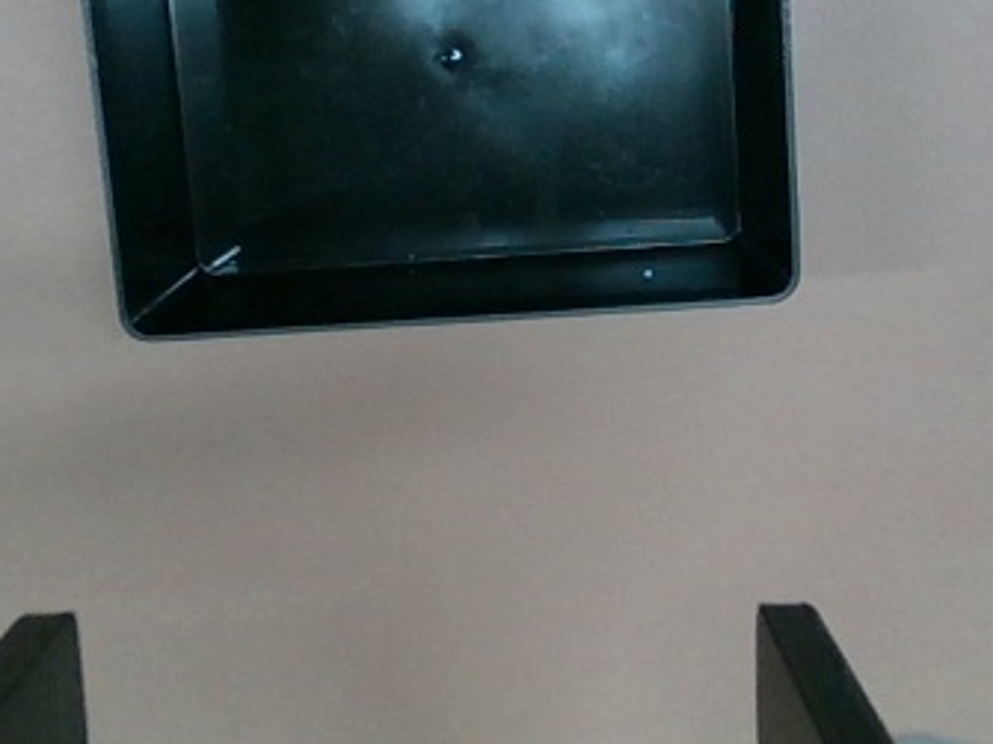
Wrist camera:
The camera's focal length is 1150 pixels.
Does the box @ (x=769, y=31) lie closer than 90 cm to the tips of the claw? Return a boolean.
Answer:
True
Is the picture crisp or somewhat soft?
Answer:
somewhat soft
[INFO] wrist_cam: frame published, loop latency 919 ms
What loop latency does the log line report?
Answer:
919 ms
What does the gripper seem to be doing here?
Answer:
hovering open near the container
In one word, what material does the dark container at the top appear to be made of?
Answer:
plastic
